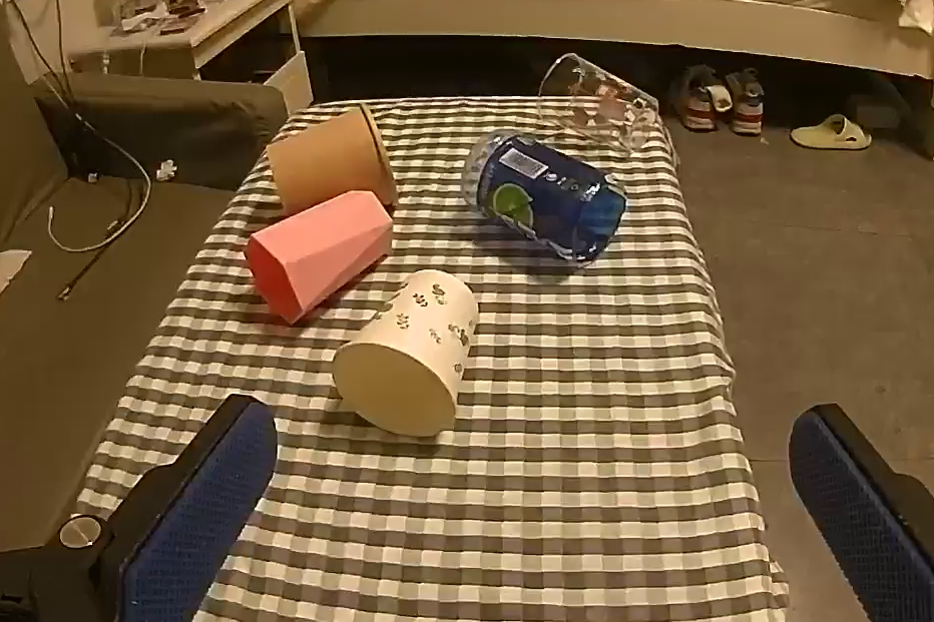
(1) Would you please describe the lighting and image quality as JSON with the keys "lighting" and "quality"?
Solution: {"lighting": "dim, warm indoor light", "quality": "slightly soft, with the main objects still clear"}
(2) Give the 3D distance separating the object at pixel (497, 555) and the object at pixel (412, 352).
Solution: 11.3 cm
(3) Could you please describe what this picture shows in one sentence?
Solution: Several cups and cup-like containers lie on their sides on a table with a checked cloth, with two blue-padded gripper fingers in the foreground and shoes on the floor in the background.
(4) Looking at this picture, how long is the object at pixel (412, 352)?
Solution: 9.6 cm
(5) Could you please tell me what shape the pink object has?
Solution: A faceted, tapered cup shape with an angular rim
